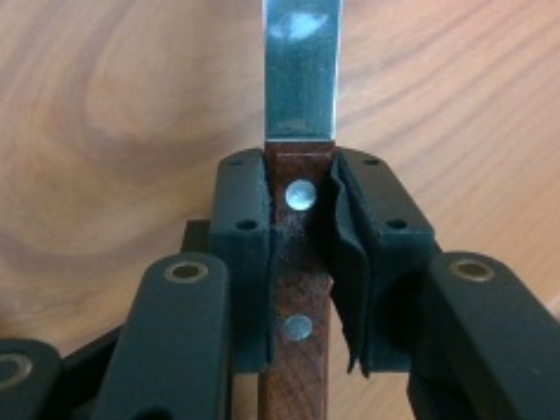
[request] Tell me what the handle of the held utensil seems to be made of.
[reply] Wood, with metal rivets
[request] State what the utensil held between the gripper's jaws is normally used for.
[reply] Cutting or spreading food
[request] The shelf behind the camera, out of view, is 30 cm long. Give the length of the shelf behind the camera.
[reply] The shelf behind the camera is 30 cm long.
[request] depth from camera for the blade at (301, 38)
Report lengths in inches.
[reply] About 3.6 inches.
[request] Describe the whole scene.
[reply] A black two-fingered gripper holds a utensil by its brown handle, which has two round silver rivets. A flat, shiny metal blade extends from the handle toward the top of the view. Behind it is a light brown surface with a wood-grain pattern.
